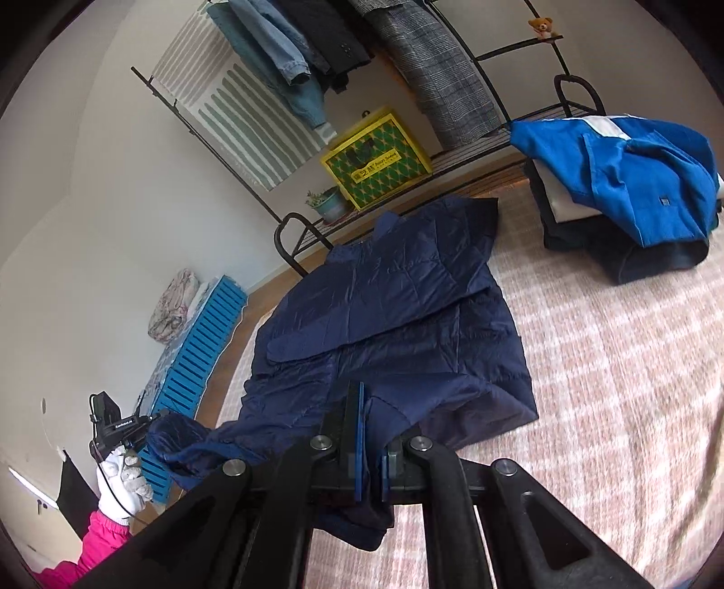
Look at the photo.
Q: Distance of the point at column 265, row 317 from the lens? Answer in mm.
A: 848 millimeters
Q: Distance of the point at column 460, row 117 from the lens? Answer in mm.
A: 638 millimeters
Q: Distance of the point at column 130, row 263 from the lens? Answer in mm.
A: 2140 millimeters
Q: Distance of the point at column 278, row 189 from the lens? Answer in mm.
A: 1489 millimeters
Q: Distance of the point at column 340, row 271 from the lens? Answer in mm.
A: 601 millimeters
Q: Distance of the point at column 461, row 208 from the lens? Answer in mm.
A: 436 millimeters
